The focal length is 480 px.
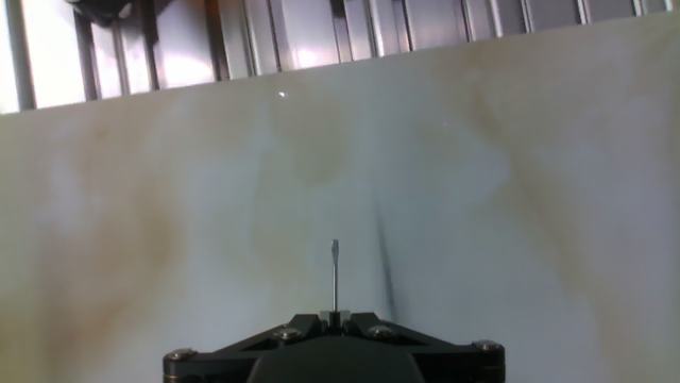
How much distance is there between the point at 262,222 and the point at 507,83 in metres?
0.182

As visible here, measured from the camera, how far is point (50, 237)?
29.4 centimetres

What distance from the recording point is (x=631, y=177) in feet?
1.038

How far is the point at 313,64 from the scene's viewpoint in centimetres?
31.0

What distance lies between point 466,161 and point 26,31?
0.951 feet

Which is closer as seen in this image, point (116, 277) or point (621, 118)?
point (116, 277)

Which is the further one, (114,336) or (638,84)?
(638,84)

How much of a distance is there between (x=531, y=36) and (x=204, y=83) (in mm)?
214

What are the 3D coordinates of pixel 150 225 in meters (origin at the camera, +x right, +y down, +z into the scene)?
(-0.119, 0.023, 0.298)

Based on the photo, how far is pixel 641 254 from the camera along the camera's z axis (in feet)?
1.032

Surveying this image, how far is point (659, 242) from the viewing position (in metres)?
0.316

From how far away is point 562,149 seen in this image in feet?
1.032

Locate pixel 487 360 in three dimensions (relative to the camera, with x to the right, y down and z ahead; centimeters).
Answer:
(3.4, 4.1, 11.4)

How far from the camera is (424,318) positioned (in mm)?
305

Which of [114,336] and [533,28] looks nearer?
[114,336]

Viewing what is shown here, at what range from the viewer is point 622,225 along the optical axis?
0.315 m

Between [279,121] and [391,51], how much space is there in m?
0.086

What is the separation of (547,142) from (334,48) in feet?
0.498

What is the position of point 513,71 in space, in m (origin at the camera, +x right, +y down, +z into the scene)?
(0.112, -0.075, 0.315)

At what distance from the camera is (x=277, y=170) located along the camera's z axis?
0.997 feet

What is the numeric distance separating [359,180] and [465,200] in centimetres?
7.0
